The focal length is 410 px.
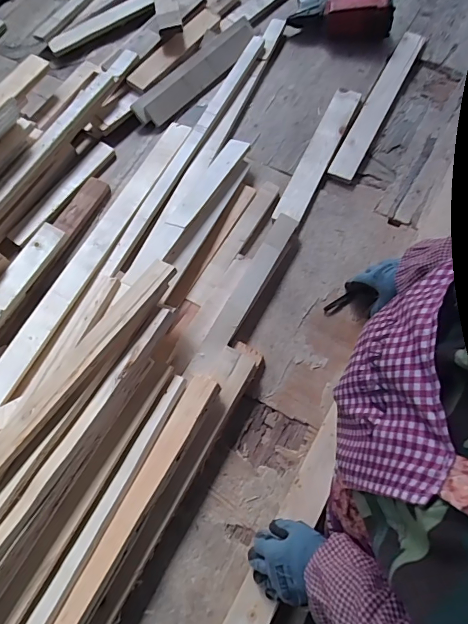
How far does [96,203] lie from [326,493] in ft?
2.245

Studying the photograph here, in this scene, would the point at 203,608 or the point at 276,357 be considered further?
the point at 276,357

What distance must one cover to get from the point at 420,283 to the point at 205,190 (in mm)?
545

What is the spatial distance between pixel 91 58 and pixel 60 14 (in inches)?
7.20

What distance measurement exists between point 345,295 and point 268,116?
1.542ft

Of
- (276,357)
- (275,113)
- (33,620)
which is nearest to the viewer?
(33,620)

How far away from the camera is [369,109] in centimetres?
91.4

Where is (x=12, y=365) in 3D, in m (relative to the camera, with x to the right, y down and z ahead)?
(-0.378, 0.091, 0.704)

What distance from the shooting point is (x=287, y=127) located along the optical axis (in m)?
0.927

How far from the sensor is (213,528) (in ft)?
2.061

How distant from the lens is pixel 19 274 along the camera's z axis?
0.743 meters

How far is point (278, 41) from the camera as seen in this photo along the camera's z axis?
1004mm

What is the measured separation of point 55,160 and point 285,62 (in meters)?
0.586

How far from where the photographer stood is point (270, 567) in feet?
1.681

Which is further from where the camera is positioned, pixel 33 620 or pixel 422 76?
pixel 422 76

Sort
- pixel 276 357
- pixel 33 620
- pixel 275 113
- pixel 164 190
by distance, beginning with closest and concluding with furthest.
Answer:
pixel 33 620 < pixel 276 357 < pixel 164 190 < pixel 275 113

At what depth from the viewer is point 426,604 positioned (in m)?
0.201

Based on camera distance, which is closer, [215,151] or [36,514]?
[36,514]

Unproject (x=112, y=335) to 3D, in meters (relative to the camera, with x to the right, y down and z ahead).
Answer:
(-0.184, 0.036, 0.625)

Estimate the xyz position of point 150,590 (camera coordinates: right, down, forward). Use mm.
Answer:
(-121, 400, 593)

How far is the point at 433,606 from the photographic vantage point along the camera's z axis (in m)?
0.197

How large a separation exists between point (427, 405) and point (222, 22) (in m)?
1.100

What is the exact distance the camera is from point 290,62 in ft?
3.256
